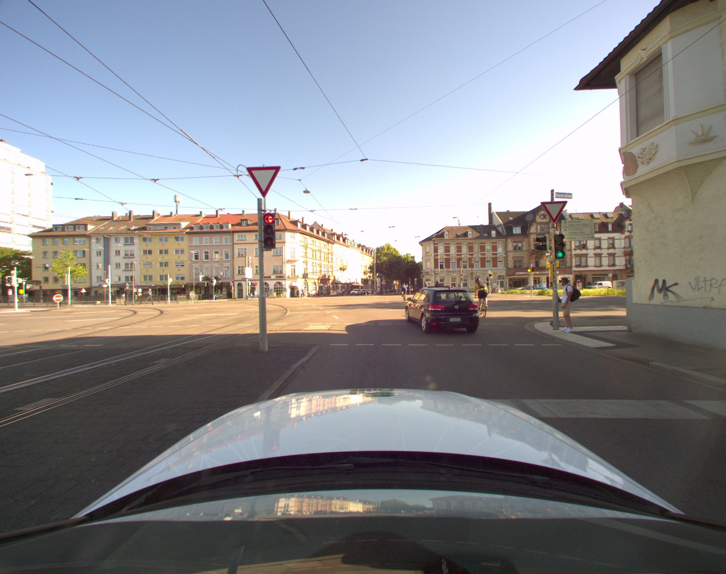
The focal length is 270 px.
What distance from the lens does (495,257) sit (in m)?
57.3

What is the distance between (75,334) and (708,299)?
17981 mm

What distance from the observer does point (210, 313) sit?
54.3 ft

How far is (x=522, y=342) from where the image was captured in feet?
23.7

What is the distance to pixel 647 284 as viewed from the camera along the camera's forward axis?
721 cm

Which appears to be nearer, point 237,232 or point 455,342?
point 455,342

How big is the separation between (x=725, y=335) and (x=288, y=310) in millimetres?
18147

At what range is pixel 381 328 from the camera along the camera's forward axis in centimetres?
964

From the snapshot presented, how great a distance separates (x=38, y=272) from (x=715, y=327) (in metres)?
95.1

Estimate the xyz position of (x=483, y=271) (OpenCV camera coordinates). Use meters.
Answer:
(24.35, -2.84, 57.19)

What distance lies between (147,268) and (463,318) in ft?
234

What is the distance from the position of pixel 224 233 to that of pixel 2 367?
195 ft

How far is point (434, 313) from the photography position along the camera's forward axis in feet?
26.9

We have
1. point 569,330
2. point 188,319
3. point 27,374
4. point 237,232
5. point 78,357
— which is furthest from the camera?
point 237,232

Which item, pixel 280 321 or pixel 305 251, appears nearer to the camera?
pixel 280 321

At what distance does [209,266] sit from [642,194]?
6581 cm

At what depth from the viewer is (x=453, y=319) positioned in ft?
26.4

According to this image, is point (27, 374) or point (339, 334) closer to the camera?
point (27, 374)

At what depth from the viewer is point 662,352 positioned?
18.3 ft

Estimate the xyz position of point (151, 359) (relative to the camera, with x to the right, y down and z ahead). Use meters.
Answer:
(-4.51, 1.51, 5.64)

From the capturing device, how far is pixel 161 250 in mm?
58609

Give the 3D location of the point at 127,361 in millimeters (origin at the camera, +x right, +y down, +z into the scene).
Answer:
(-4875, 1527, 5505)

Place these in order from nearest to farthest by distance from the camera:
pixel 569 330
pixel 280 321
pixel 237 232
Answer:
pixel 569 330 → pixel 280 321 → pixel 237 232
